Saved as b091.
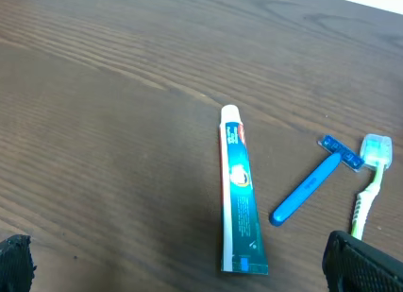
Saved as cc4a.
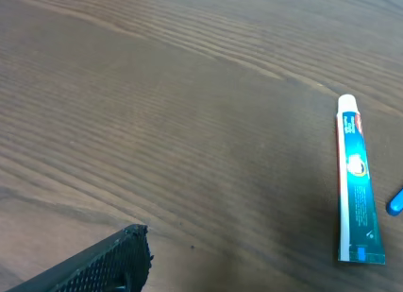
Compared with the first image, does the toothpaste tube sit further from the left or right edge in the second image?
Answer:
left
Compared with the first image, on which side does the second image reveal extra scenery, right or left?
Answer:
left
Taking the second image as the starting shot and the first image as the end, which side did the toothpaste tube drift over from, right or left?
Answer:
right
